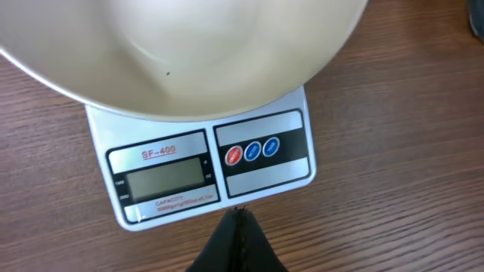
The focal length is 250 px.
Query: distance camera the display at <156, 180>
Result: 17.0 centimeters
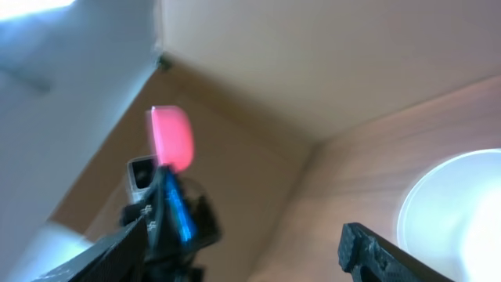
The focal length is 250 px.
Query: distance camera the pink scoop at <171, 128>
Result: 24.5 centimeters
